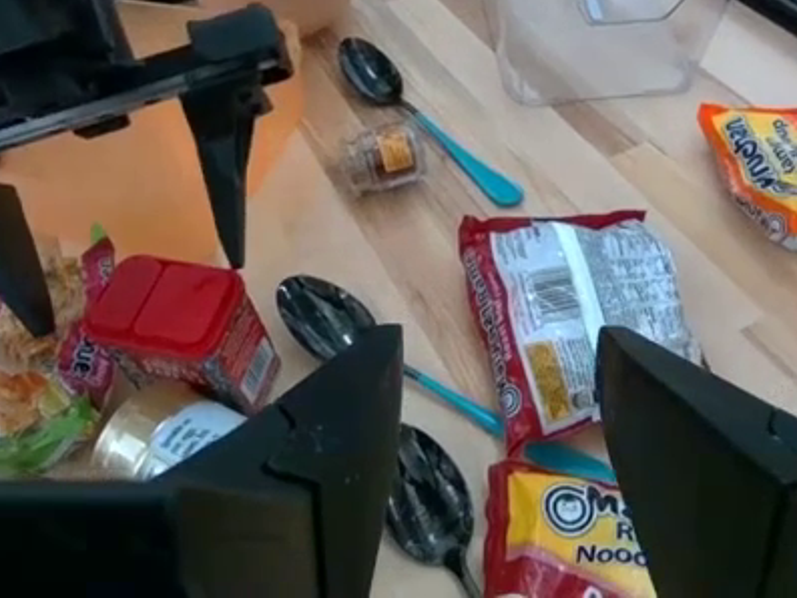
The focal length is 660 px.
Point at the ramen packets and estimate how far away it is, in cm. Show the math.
Pixel: (571, 318)
Opposite edges: (483, 334), (677, 284)
Span in pixels = √((677 − 483)² + (334 − 284)²) = 200 px
Physical span ≈ 10.5 cm
Distance from the camera = focal length × physical span ÷ span in pixels = 660 × 10.5 ÷ 200 = 34.6 cm
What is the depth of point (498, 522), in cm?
28.5
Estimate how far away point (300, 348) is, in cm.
37.2
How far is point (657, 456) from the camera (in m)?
0.082
